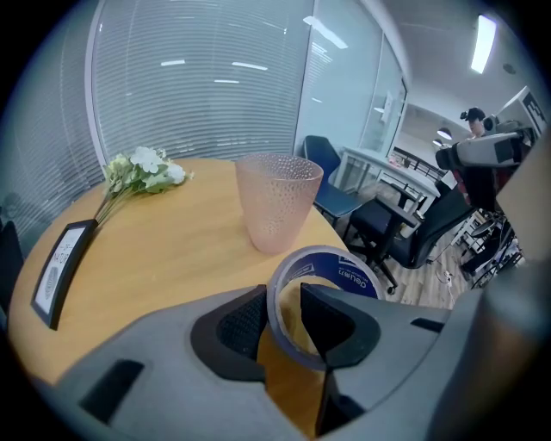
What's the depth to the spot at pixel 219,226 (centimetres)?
18.0cm
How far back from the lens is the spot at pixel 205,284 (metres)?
0.116m
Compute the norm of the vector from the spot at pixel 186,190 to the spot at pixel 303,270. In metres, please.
0.282m
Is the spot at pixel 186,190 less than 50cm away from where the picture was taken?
yes
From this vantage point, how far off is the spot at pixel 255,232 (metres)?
0.129m
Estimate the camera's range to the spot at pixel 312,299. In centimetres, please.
8.8cm
